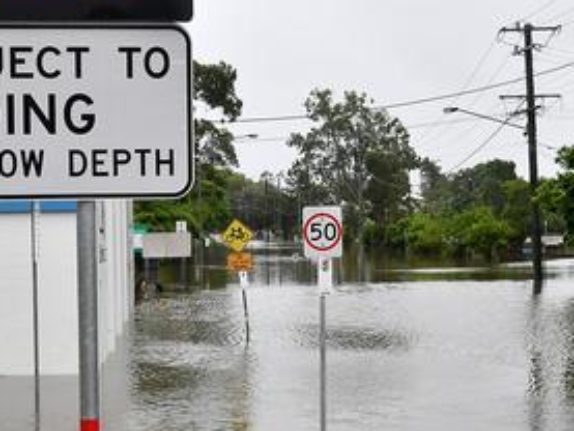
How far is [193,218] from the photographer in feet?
189

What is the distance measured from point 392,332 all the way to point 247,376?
8.30 meters

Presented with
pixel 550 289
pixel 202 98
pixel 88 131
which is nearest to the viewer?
pixel 88 131

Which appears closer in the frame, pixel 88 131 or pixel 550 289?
pixel 88 131

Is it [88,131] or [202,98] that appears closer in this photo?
[88,131]

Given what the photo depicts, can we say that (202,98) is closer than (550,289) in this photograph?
No

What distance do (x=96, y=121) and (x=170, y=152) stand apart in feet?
0.81

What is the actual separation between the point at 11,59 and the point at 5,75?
0.05 metres

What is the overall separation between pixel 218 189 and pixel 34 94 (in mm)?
59729

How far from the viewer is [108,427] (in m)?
14.6

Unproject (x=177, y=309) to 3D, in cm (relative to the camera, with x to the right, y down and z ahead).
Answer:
(-311, 266, 3461)

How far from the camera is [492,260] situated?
251 feet

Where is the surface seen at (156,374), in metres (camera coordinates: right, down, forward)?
(-2.11, 2.56, 19.85)

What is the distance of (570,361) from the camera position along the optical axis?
21.8m

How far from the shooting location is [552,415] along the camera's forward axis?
15.6 metres

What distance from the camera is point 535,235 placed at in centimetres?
4696

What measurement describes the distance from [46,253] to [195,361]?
3.85m

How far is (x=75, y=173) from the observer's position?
12.2ft

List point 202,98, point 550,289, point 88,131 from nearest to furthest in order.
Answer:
point 88,131
point 550,289
point 202,98

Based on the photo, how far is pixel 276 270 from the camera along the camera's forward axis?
61785 millimetres

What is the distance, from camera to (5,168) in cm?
372

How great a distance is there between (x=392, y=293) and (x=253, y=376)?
23043 millimetres

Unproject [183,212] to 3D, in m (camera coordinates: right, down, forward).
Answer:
(-4.61, -0.14, 54.22)
